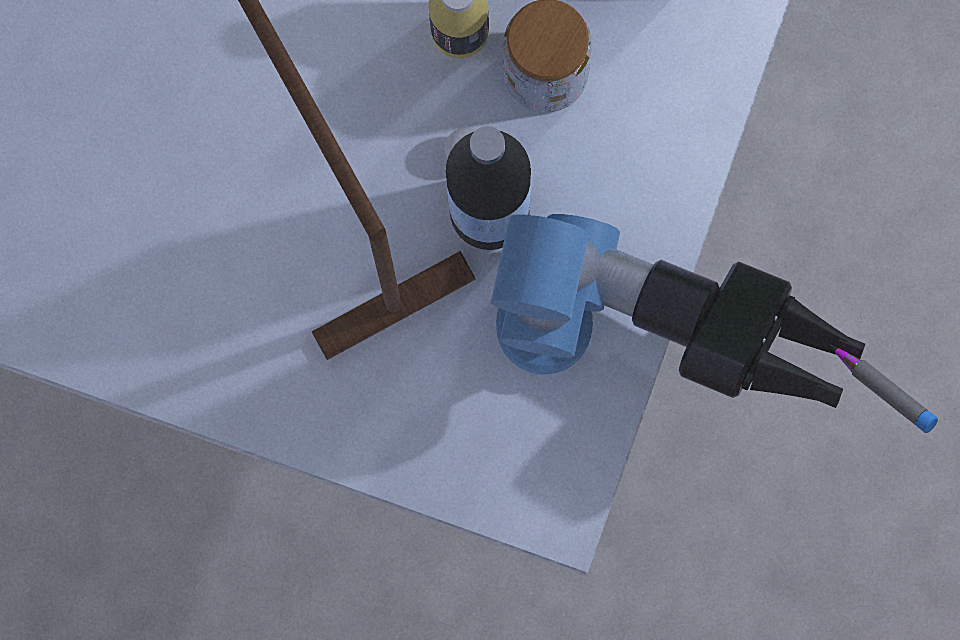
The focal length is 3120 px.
Range to the marker near 888,391?
A: 9.2 feet B: 14.0 feet
A
How far from the camera would you say the point at 221,12 is?
A: 9.8 feet B: 5.3 feet
A
What is the direct line distance between the bottle near 487,186 and the marker near 888,391?
A: 1.4 feet B: 0.8 feet C: 2.4 feet D: 4.4 feet
A
does the bottle near 487,186 exceed 6.2 feet in distance from the camera
A: No B: Yes
B
Need depth of the point at 627,314 from the camera.
A: 14.8 feet B: 9.4 feet
B
